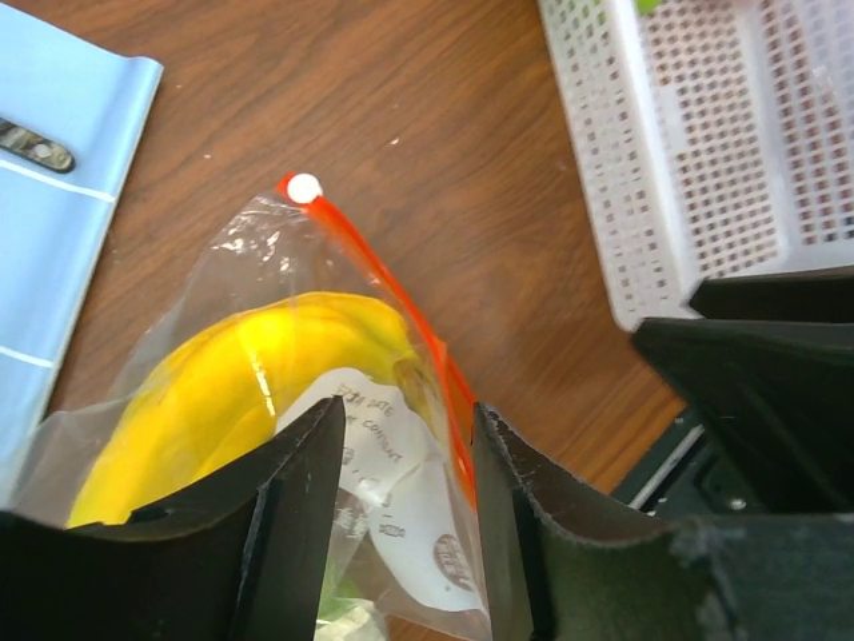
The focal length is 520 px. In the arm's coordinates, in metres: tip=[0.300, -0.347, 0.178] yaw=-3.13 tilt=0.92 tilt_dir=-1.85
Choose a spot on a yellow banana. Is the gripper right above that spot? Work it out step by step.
Yellow banana: pixel (208, 403)
Spot straight below the gripper: (319, 373)
Offset right in the picture: about -0.055 m
Offset up in the picture: about -0.007 m
Picture right, in the arm's axes = (cos(yaw), sin(yaw)) = (cos(-3.13), sin(-3.13)) = (-1.000, -0.012)
Picture up, in the arm's axes = (-sin(yaw), cos(yaw)) = (0.012, -1.000)
Move = offset right * picture right + offset up * picture up = -0.055 * (-1.000, -0.012) + (-0.007) * (0.012, -1.000) = (0.055, 0.008) m
Target = tip + move = (0.300, -0.347) + (0.055, 0.008) = (0.355, -0.339) m
Length of the move = sqrt(0.055^2 + 0.008^2) = 0.056 m
Lined up (within 0.02 m)? 0.056 >= 0.02, so no
